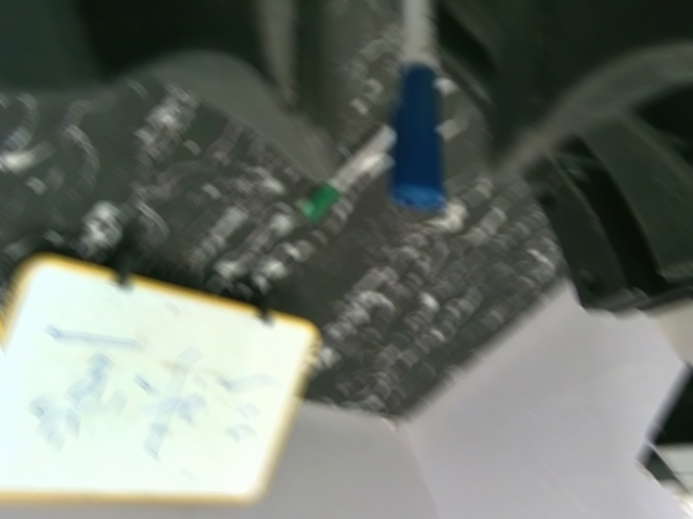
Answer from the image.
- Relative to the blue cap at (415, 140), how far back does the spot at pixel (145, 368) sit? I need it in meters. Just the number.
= 0.401
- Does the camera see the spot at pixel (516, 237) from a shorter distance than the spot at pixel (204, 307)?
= nope
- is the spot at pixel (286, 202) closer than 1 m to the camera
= yep
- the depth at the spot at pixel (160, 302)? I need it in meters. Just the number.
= 0.532
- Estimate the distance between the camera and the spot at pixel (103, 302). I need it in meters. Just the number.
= 0.506
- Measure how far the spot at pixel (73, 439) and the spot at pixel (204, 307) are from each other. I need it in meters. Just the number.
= 0.161
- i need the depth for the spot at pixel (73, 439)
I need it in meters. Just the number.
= 0.519
